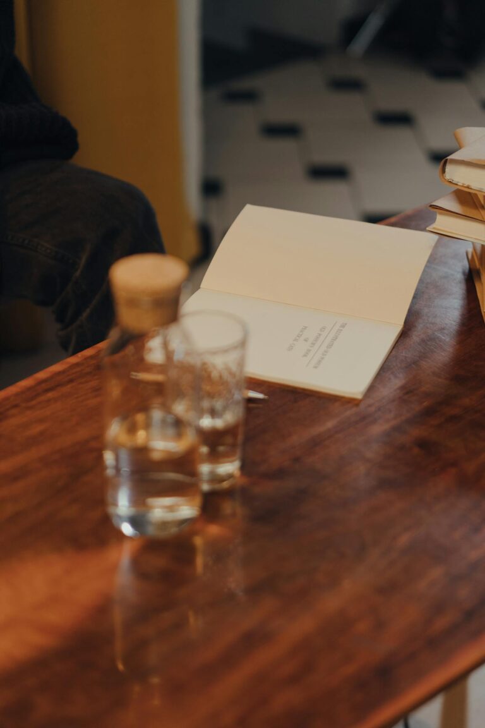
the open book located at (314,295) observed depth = 148 cm.
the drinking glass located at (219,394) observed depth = 117 cm.
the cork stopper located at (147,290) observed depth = 99 cm.
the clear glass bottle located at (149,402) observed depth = 112 cm.
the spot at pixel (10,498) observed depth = 118 cm.
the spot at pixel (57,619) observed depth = 106 cm.
